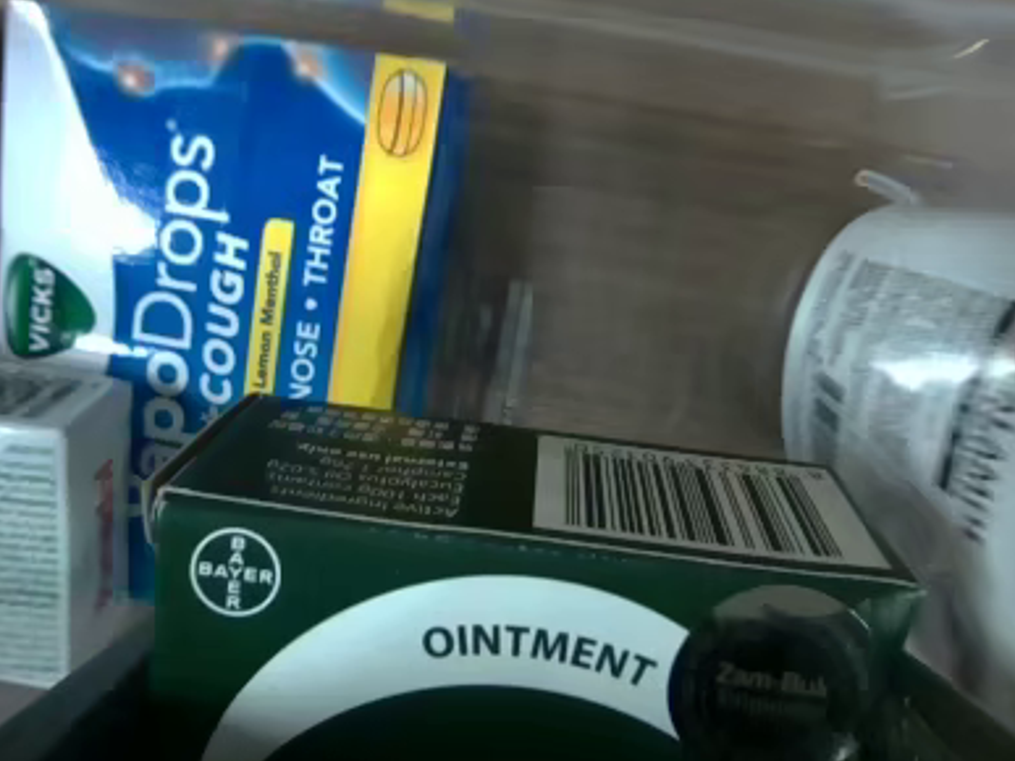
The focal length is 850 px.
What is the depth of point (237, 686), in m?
0.072
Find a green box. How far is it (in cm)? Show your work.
Location: (489, 610)
Edge pixels: (158, 594), (916, 594)
Span in the image = 916 - 158 = 758 px
Actual span ≈ 6.3 cm
Distance from the camera = focal length * actual span / span in the image = 850 * 6.3 / 758 = 7.1 cm
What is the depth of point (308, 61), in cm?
14.5
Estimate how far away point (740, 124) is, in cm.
17.2
